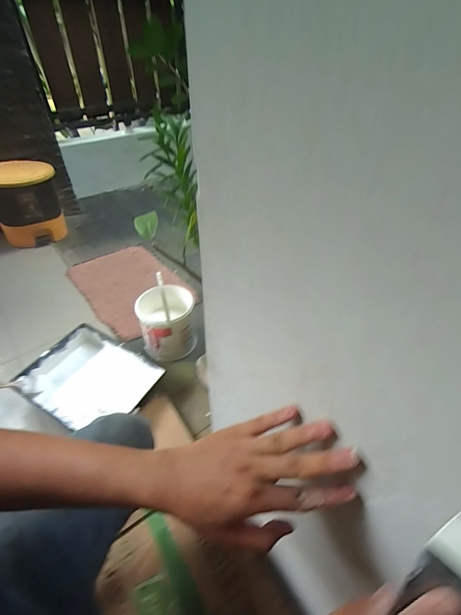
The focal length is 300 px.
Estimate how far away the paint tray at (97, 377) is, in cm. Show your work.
Edges: (51, 347), (132, 412)
Actual size ~ 31.8 cm
Size in the image = sqrt((132 - 51)**2 + (412 - 347)**2) = 104 px
Distance = focal length * actual size / size in the image = 300 * 31.8 / 104 = 91.7 cm
